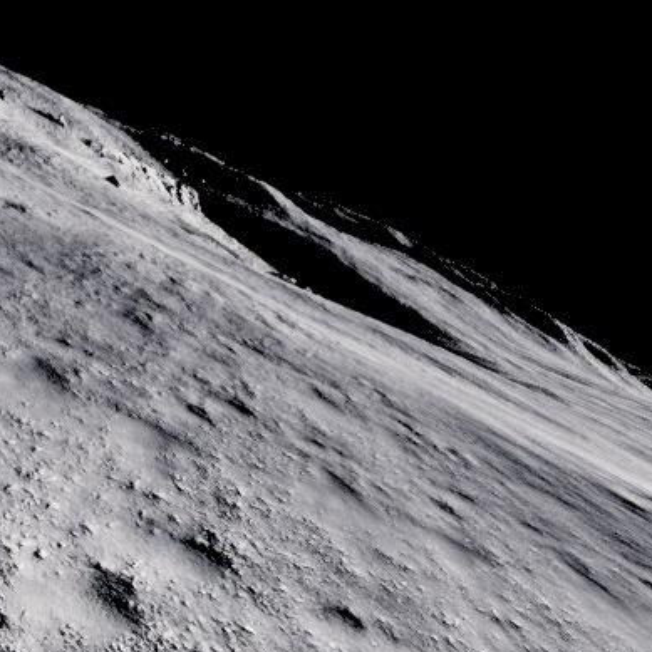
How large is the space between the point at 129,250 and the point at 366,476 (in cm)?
1330

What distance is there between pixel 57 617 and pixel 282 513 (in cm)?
292

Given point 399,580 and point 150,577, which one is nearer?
point 150,577

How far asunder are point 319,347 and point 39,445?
12.2 m

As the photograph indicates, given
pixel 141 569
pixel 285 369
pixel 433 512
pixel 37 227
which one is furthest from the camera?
pixel 37 227

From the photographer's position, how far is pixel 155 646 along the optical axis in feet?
10.3

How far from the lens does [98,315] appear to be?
979 centimetres

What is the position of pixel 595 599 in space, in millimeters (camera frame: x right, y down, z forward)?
(3826, 3889, 7169)

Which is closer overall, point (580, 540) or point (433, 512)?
point (433, 512)

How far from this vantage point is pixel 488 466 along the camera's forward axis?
11662 mm

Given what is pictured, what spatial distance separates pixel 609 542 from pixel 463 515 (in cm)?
411

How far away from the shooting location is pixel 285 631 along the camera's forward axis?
385 cm

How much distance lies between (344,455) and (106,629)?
18.4 feet

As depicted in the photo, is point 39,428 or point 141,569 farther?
point 39,428

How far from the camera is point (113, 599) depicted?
134 inches

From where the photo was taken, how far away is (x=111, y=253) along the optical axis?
15.9 meters

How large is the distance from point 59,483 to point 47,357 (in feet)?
10.1

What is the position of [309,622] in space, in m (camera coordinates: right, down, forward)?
(-0.14, 2.44, 4.08)

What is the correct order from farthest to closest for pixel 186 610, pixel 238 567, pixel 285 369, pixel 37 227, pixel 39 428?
pixel 37 227
pixel 285 369
pixel 39 428
pixel 238 567
pixel 186 610

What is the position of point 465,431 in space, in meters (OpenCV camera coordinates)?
(3.70, 2.89, 14.10)

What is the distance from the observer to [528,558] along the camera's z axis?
7549mm

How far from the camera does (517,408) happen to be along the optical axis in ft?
153

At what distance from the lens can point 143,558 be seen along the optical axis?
3.98 metres
